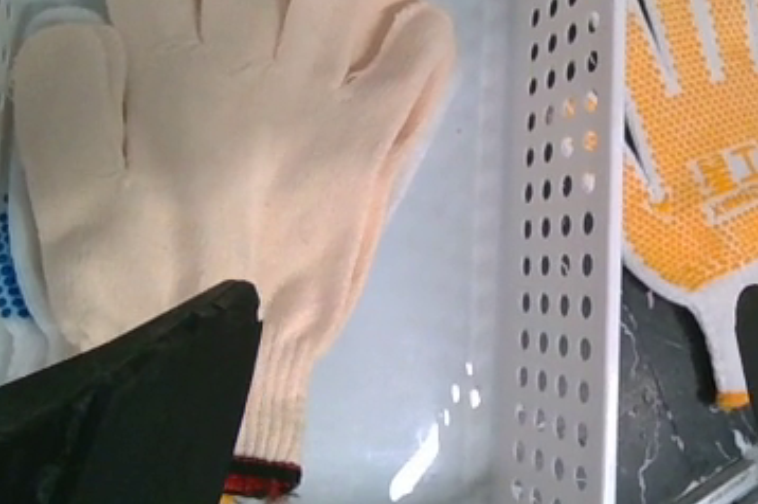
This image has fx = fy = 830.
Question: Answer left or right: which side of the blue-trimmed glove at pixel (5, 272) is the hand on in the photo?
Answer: Right.

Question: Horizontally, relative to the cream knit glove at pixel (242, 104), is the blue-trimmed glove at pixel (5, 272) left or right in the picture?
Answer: Left.

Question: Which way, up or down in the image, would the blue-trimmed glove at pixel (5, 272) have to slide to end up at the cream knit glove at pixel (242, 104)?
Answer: Up.

